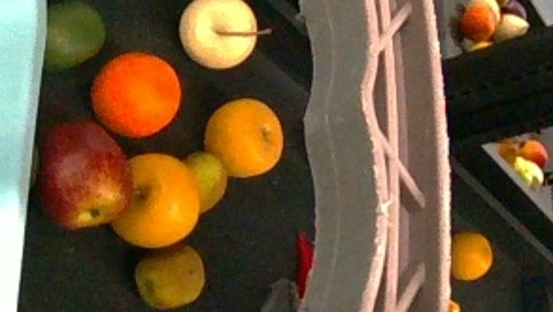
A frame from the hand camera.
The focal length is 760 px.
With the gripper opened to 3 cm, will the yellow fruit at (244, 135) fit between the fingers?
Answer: No
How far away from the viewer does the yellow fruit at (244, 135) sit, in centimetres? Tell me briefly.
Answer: Depth: 79.0 cm.
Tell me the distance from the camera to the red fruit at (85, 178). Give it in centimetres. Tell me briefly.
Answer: Roughly 58.6 cm from the viewpoint.
